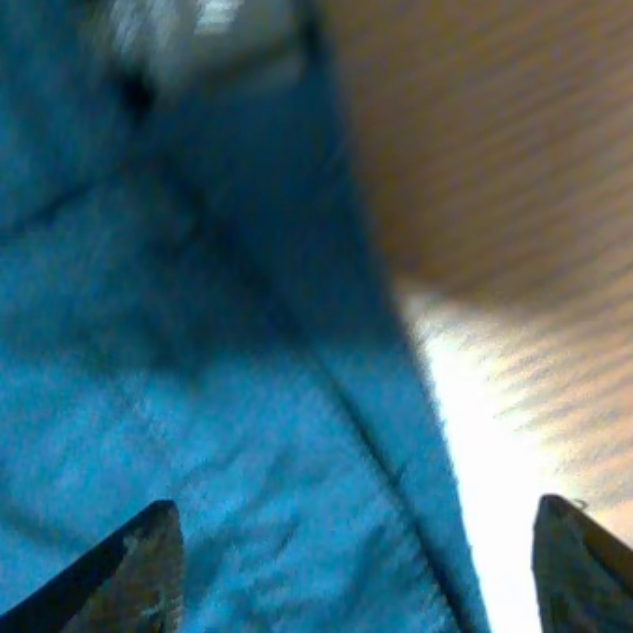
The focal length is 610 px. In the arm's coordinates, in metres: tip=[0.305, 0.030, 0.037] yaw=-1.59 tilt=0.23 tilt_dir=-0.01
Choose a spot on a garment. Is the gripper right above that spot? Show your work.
Garment: pixel (83, 335)
Going straight down, the gripper lands at: (353, 434)
Gap right in the picture ≈ -0.061 m
Gap up in the picture ≈ 0.024 m
Picture right, in the arm's axes = (cos(yaw), sin(yaw)) = (cos(-1.59), sin(-1.59)) = (-0.019, -1.000)
Picture up, in the arm's axes = (-sin(yaw), cos(yaw)) = (1.000, -0.019)
Move = gap right × picture right + gap up × picture up = -0.061 × (-0.019, -1.000) + 0.024 × (1.000, -0.019) = (0.025, 0.061) m
Target = tip + move = (0.305, 0.030) + (0.025, 0.061) = (0.330, 0.091) m
Distance to move = √(0.025² + 0.061²) = 0.066 m
Lined up (within 0.02 m)? 0.066 ≥ 0.02, so no
